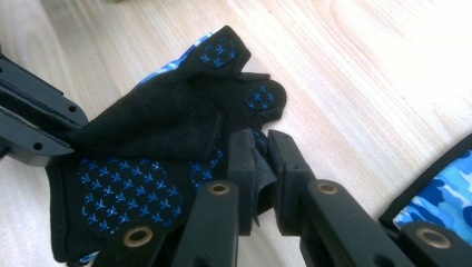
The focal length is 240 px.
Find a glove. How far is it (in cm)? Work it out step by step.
Position in the image: (151, 147)
Endpoints: (51, 225), (268, 79)
Size in the image = sqrt((268 - 51)**2 + (225 - 79)**2) = 262 px
True size ~ 12.4 cm
Distance from the camera = focal length * true size / size in the image = 240 * 12.4 / 262 = 11.4 cm
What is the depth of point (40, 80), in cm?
10.3
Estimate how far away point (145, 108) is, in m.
0.11
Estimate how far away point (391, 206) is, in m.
0.11
